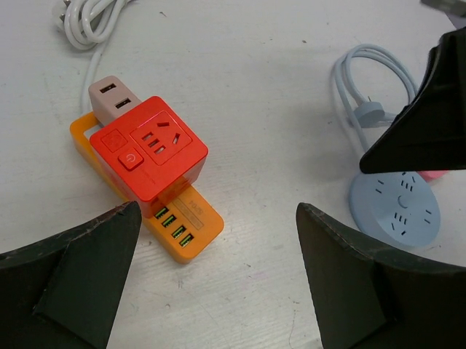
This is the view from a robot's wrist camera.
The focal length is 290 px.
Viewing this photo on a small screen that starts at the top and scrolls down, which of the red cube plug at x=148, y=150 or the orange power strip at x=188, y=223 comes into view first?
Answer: the red cube plug
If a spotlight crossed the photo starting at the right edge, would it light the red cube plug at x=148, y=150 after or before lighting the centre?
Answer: after
